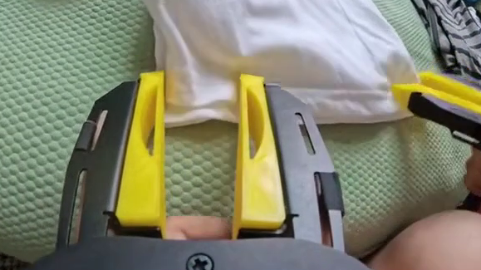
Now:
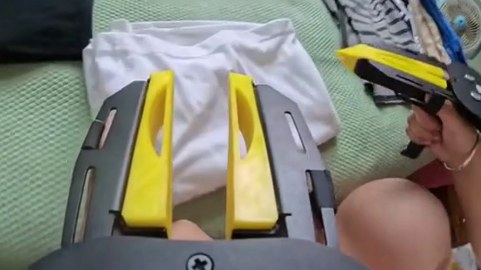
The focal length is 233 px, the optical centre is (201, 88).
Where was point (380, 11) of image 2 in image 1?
[461, 20]
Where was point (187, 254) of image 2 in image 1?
on the gripper
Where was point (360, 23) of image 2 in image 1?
[448, 25]
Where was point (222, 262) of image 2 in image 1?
on the gripper
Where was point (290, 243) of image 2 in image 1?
on the gripper
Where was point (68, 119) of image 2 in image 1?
[130, 49]
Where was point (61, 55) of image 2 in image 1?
out of view
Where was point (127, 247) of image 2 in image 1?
on the gripper
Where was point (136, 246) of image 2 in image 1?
on the gripper
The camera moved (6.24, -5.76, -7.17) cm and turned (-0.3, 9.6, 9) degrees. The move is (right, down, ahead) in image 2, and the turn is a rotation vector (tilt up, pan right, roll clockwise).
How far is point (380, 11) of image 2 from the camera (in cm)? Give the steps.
In image 1: (461, 20)
Lens distortion: too large to triangulate
Depth ≈ 54.2 cm
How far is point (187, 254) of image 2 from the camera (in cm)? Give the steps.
In image 1: it moves with the camera, so can't triangulate
Depth ≈ 4.8 cm
